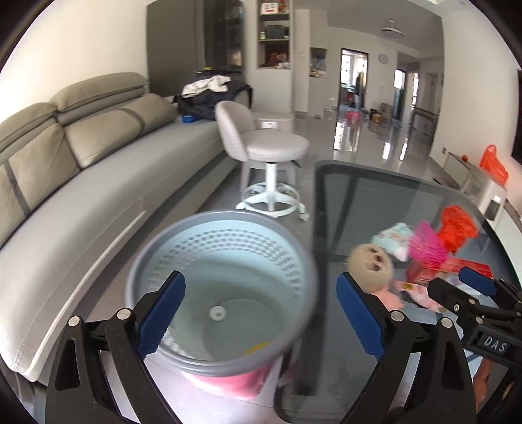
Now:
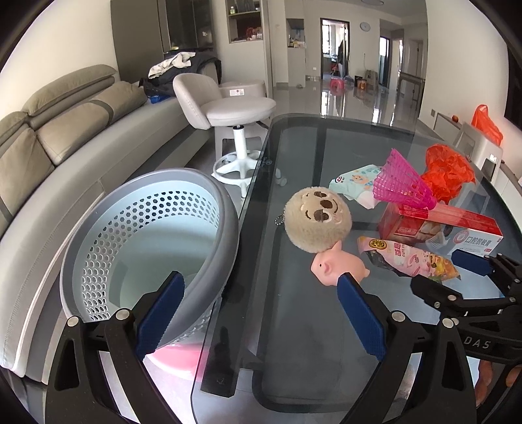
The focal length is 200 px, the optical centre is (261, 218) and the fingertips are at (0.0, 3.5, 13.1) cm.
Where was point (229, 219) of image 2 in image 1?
[310, 267]
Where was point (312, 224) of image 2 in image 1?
[368, 273]
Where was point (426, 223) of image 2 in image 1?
[439, 272]
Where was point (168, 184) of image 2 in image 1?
[236, 223]
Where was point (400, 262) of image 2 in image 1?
[420, 298]
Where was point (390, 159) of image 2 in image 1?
[420, 225]
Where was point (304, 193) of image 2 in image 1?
[361, 249]
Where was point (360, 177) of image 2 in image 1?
[396, 235]
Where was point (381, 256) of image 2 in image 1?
[409, 295]
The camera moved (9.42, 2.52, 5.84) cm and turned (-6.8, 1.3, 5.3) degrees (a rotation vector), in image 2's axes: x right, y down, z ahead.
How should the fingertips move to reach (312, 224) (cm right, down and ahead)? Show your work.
Same point in image 1: (368, 273)
Lens distortion: too large to triangulate
Depth ≈ 17.1 cm
Right of the camera = (x - centre x) × depth / focal length = (312 - 261) × 17.1 / 200 = 4.4 cm
Down from the camera = (y - centre y) × depth / focal length = (224 - 218) × 17.1 / 200 = 0.5 cm
Offset = (right, down, depth) - fingertips = (4.4, 0.5, 17.1) - (0.0, 3.5, 13.1) = (4.4, -3.0, 4.0) cm
If I closed now, would that point be between the fingertips? no
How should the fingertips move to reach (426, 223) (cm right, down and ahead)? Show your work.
Same point in image 1: (439, 272)
Lens distortion: too large to triangulate
Depth ≈ 14.8 cm
Right of the camera ≈ 16.4 cm
Down from the camera ≈ 0.5 cm
Offset = (right, down, depth) - fingertips = (16.4, 0.5, 14.8) - (0.0, 3.5, 13.1) = (16.4, -3.0, 1.7) cm
If I closed now, would that point be between the fingertips? no
